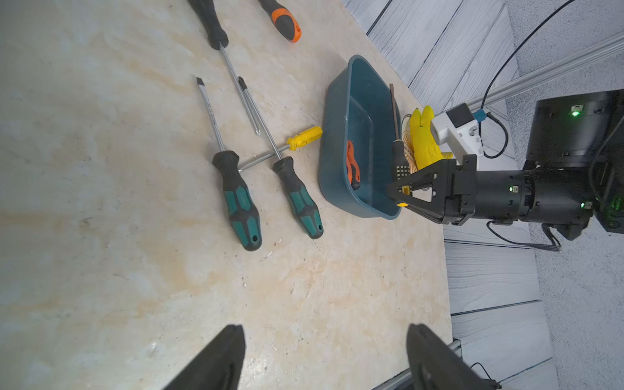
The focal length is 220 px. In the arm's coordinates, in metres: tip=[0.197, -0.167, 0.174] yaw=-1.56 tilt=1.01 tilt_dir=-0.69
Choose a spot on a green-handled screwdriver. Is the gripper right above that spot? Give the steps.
Green-handled screwdriver: at (243, 214)
Going straight down, the gripper lands at: (195, 294)
Error right in the image ~ 0.028 m
Error up in the image ~ 0.071 m
Image right, in the arm's axes = (cos(yaw), sin(yaw)) = (cos(-1.56), sin(-1.56)) = (0.011, -1.000)
Image up, in the arm's axes = (-sin(yaw), cos(yaw)) = (1.000, 0.011)
Move = error right * image right + error up * image up = 0.028 * (0.011, -1.000) + 0.071 * (1.000, 0.011) = (0.071, -0.027) m
Goal = tip + move = (0.197, -0.167) + (0.071, -0.027) = (0.268, -0.194) m
Distance to move = sqrt(0.071**2 + (-0.027)**2) = 0.076 m
Lined up (within 0.02 m)? 0.076 >= 0.02, so no
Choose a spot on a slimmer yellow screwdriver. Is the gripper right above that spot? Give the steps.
Slimmer yellow screwdriver: at (308, 136)
Going straight down, the gripper lands at: (195, 294)
Error right in the image ~ 0.124 m
Error up in the image ~ 0.196 m
Image right, in the arm's axes = (cos(yaw), sin(yaw)) = (cos(-1.56), sin(-1.56)) = (0.011, -1.000)
Image up, in the arm's axes = (-sin(yaw), cos(yaw)) = (1.000, 0.011)
Move = error right * image right + error up * image up = 0.124 * (0.011, -1.000) + 0.196 * (1.000, 0.011) = (0.197, -0.122) m
Goal = tip + move = (0.197, -0.167) + (0.197, -0.122) = (0.394, -0.289) m
Distance to move = sqrt(0.197**2 + (-0.122)**2) = 0.232 m
Lined up (within 0.02 m)? 0.232 >= 0.02, so no
